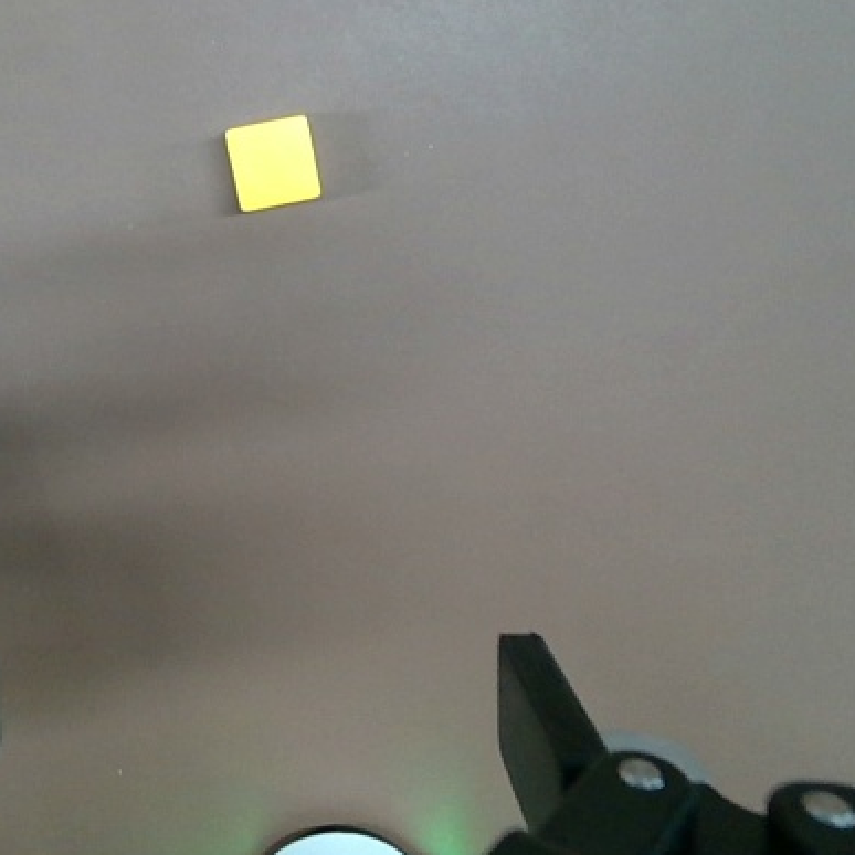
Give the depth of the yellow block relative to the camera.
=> About 51.6 centimeters.
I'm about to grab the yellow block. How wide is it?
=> About 5.1 centimeters.
